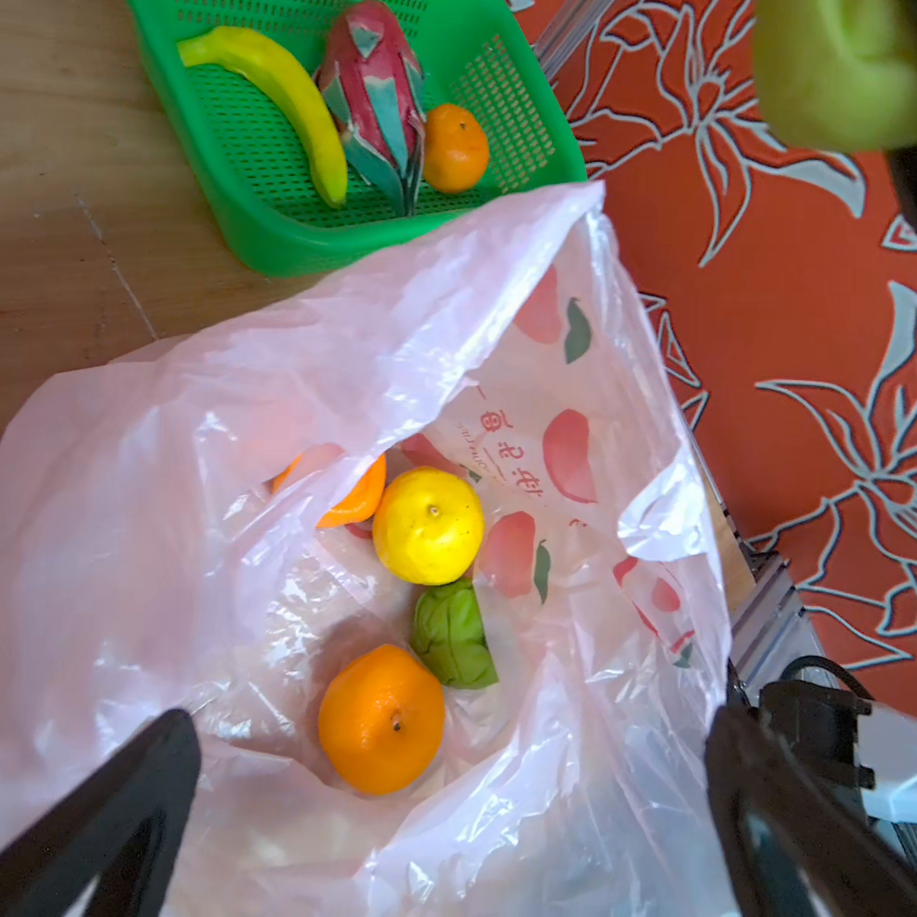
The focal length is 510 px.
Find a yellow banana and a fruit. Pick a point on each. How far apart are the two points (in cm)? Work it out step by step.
Yellow banana: at (240, 49), depth ≈ 40.7 cm
Fruit: at (383, 708), depth ≈ 29.8 cm
Difference in the image plane ≈ 45.5 cm
Depth difference = 40.7 − 29.8 = 10.9 cm
Distance = √(difference in the image plane² + depth difference²) = √(45.5² + 10.9²) = 46.8 cm
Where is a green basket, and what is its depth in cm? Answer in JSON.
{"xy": [286, 234], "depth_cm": 30.4}
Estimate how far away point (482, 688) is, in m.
0.334
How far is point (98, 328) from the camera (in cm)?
31.7
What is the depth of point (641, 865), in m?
0.242
